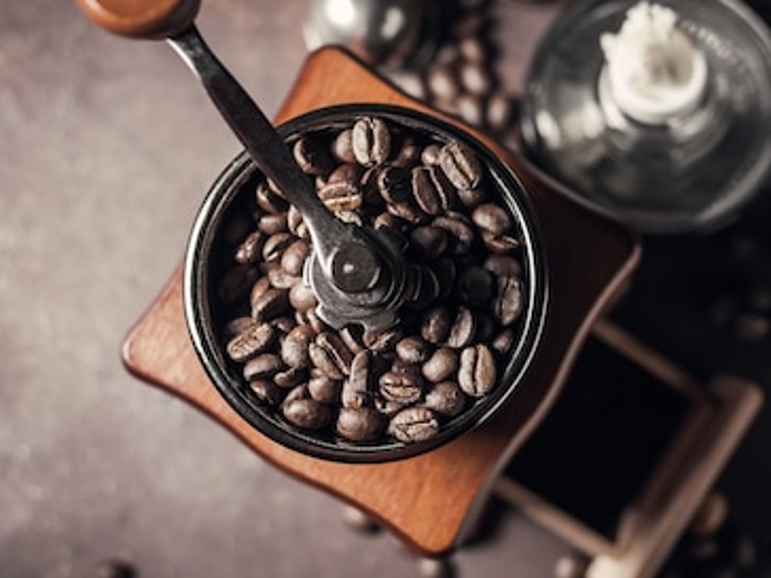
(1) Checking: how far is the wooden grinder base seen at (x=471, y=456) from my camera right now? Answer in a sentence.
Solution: Seen from the camera, the wooden grinder base seen at (x=471, y=456) lies at a depth of 19.1 inches.
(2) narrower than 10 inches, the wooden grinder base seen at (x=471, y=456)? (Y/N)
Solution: Y
